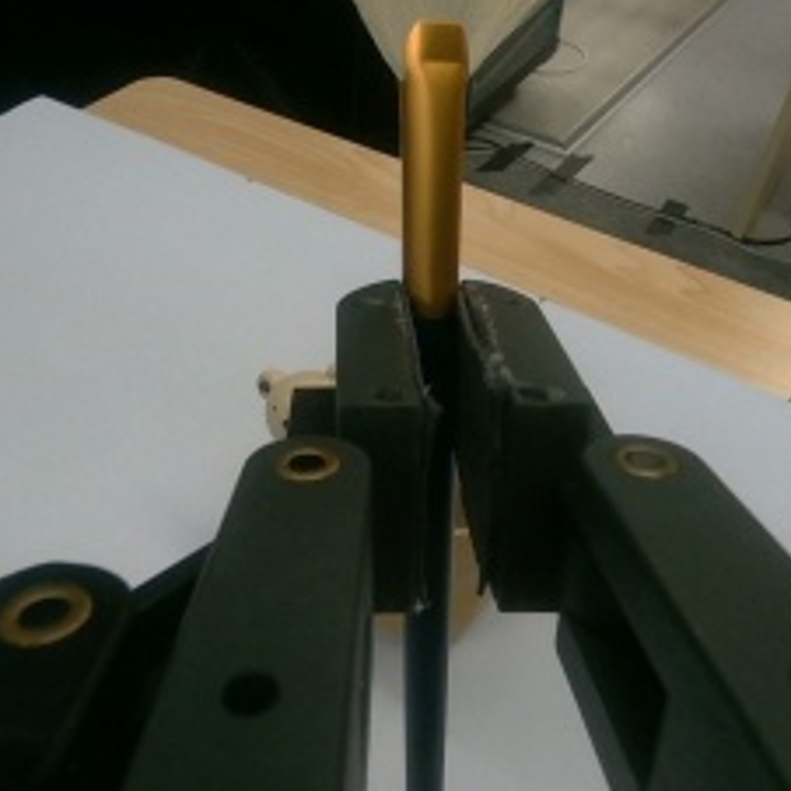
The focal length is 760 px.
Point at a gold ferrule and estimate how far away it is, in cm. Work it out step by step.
Position in the image: (435, 64)
Edge pixels: (422, 316), (438, 23)
Size in the image = √((438 - 422)² + (316 - 23)²) = 293 px
Real size ≈ 3.6 cm
Depth = focal length × real size / size in the image = 760 × 3.6 / 293 = 9.3 cm
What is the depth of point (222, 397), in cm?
35.3
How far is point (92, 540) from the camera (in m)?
0.300
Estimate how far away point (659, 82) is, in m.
2.145
